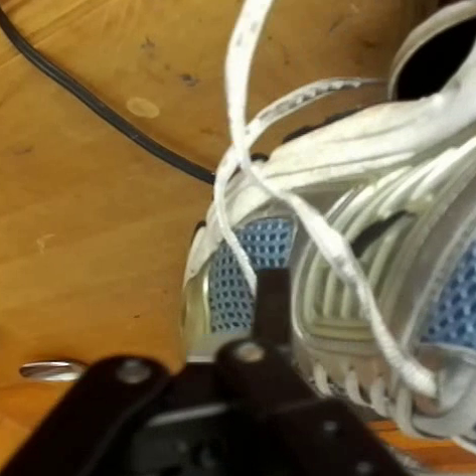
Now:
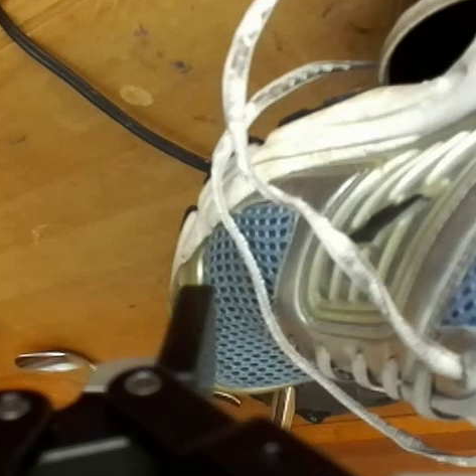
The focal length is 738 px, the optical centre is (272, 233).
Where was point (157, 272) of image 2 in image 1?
[162, 283]
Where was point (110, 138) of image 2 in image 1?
[116, 149]
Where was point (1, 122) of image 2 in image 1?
[7, 133]
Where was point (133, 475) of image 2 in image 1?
on the gripper
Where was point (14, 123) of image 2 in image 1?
[21, 134]
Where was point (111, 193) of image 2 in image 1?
[117, 204]
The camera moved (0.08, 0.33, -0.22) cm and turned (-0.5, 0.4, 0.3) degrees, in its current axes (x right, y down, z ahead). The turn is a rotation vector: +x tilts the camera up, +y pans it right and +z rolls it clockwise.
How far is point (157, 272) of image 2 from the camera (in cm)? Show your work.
Same point in image 1: (162, 283)
Lens distortion: small
Corrected for the turn = (162, 283) rotated by (0.5, -0.4, -0.3) degrees = (157, 277)
Parallax in y = 277 − 272 = 5 px, too small to triangulate
Depth by eye ≈ 52.9 cm
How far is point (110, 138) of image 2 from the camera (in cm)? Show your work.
Same point in image 1: (116, 149)
Lens distortion: small
Corrected for the turn = (116, 149) rotated by (0.5, -0.4, -0.3) degrees = (110, 143)
Parallax in y = 143 − 138 = 5 px, too small to triangulate
Depth by eye ≈ 41.6 cm
